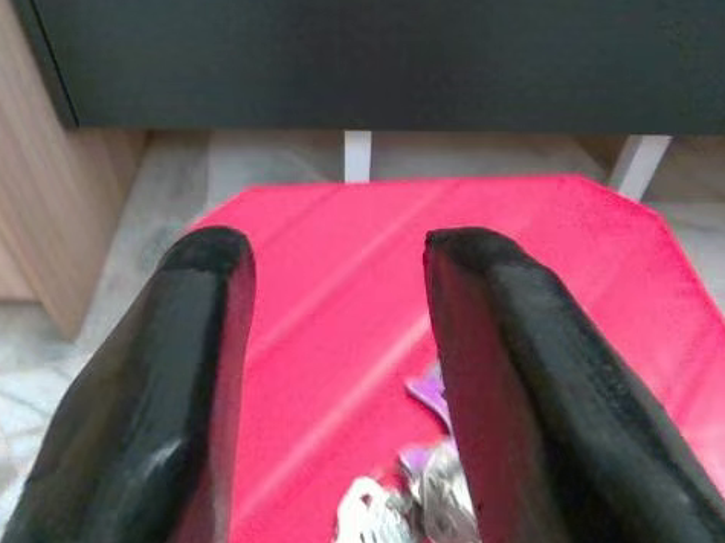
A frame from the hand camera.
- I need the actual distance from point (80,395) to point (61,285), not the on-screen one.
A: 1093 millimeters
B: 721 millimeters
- B
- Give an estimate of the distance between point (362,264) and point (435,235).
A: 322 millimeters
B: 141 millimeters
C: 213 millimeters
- C
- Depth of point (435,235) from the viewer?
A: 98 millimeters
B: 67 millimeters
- A
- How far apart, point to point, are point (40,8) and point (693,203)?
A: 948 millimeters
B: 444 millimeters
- A
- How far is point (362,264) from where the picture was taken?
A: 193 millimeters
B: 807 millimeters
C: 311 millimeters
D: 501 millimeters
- C
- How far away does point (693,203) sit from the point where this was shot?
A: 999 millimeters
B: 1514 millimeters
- A
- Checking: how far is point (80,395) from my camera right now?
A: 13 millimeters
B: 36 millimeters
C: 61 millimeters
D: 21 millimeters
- C
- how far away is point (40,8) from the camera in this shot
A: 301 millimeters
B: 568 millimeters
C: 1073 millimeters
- B
